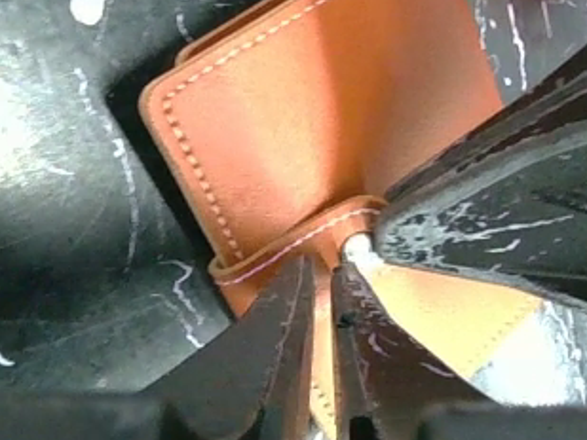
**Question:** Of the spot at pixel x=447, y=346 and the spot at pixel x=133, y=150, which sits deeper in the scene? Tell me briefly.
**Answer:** The spot at pixel x=447, y=346, I'd say.

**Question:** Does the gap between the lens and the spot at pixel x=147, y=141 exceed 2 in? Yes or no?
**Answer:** yes

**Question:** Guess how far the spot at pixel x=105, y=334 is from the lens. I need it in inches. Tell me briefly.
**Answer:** 5.7 in, roughly.

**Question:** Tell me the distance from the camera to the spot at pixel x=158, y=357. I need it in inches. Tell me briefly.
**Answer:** Roughly 6.0 in from the viewpoint.

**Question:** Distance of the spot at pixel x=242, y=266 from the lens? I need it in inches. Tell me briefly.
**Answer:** Depth: 5.8 in.

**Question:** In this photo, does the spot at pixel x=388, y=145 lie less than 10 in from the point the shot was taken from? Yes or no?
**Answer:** yes

